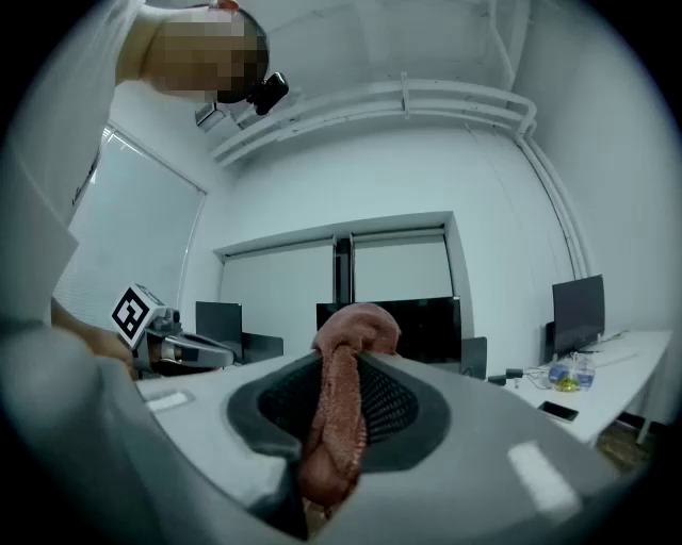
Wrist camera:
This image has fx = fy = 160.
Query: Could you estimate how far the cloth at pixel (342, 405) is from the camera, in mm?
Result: approx. 92 mm
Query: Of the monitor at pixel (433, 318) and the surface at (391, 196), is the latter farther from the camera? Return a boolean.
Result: true
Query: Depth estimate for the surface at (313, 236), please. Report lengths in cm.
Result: approx. 126.8 cm
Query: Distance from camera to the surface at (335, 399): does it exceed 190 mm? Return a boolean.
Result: false
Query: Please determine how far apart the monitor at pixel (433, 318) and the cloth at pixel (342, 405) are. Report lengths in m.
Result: approx. 0.615 m
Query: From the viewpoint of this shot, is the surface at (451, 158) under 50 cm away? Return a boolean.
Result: false
